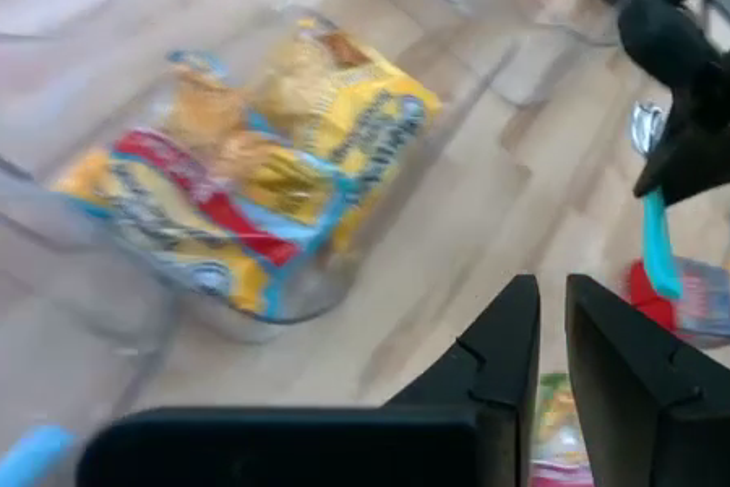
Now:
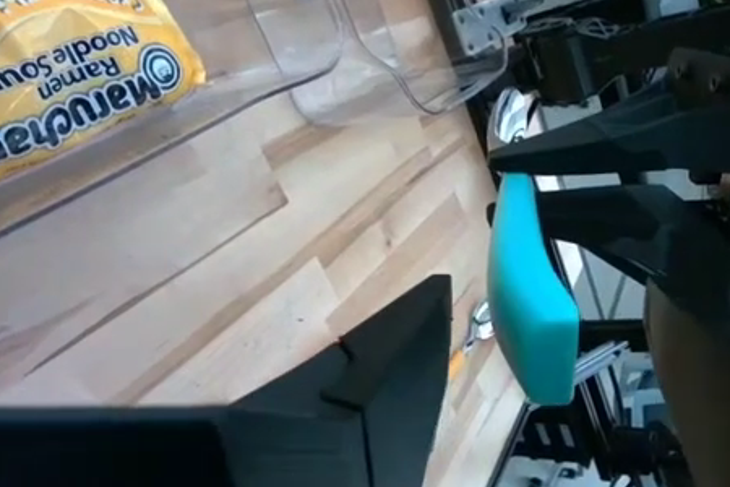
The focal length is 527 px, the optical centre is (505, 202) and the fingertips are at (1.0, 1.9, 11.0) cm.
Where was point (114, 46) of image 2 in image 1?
[382, 105]
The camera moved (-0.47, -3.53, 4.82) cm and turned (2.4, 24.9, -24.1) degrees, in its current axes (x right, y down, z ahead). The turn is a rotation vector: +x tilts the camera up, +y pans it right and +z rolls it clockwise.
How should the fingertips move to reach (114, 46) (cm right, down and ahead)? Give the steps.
In image 1: (382, 105)
Lens distortion: too large to triangulate
Depth by eye ~ 23.6 cm
Right of the camera ~ -17.8 cm
Down from the camera ~ -7.1 cm
From the fingertips = (right, down, depth) - fingertips = (-17.8, -7.1, 23.6) - (1.0, 1.9, 11.0) = (-18.8, -9.0, 12.6) cm
Between the fingers? no
